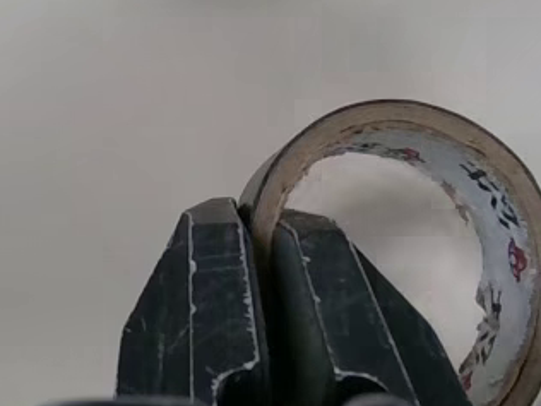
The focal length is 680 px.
point (x=459, y=197) z distance from camera ... 13 centimetres
farther of point (x=394, y=244) and point (x=452, y=381) ... point (x=394, y=244)
sensor-to-point (x=338, y=273) distance ... 8 centimetres
less depth (point (x=360, y=309) vs point (x=310, y=146)) ... point (x=360, y=309)
point-to-point distance point (x=310, y=146)–point (x=360, y=309) ... 4 centimetres
point (x=332, y=336) camera range ... 7 centimetres
